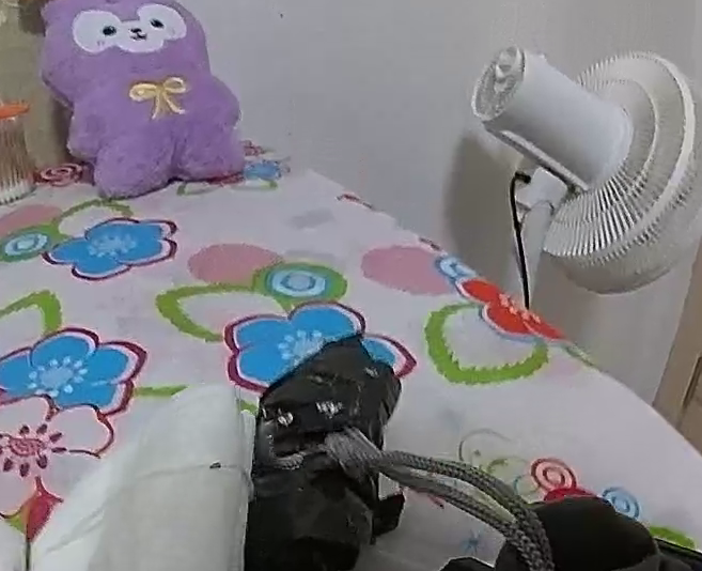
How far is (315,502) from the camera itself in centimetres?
15.8

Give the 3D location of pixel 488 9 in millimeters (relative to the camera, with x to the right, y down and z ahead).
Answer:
(188, -349, 763)

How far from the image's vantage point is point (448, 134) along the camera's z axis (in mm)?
807

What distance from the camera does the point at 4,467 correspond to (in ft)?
0.698

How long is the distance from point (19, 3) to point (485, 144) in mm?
566

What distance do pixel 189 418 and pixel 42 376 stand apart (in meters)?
0.157

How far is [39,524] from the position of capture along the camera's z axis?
19.0 centimetres

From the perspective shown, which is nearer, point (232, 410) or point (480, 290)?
point (232, 410)

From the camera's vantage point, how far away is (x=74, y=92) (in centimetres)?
47.4

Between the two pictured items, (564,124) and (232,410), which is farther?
(564,124)

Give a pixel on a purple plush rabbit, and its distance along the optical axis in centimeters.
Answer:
[142,82], 46.9 centimeters

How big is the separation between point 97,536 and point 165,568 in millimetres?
27

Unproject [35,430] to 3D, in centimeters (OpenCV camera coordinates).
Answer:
(-12.4, 5.5, 23.4)

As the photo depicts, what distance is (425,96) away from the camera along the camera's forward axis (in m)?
0.768

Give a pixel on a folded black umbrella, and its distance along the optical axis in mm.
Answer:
(310, 456), 177 mm

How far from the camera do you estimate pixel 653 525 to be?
212 mm

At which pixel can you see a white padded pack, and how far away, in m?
(154, 545), 0.114 m

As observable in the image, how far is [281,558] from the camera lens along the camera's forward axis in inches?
5.84

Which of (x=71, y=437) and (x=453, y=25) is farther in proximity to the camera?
(x=453, y=25)

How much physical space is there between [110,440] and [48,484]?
3.1 cm
